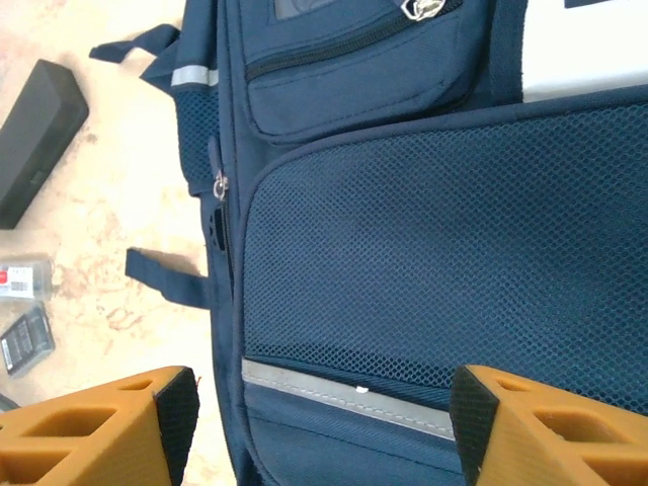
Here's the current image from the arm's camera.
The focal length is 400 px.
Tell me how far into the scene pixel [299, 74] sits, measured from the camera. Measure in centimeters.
It's roughly 19.8 centimeters from the lens.
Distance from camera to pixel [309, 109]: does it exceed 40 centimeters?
Nope
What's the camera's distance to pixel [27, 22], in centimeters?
Maybe 45.0 centimeters.
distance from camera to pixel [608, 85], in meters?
It's roughly 0.130 meters from the lens.
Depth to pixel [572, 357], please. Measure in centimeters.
Pixel [572, 357] sits about 12.6 centimeters away.
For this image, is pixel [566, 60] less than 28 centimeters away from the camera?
Yep
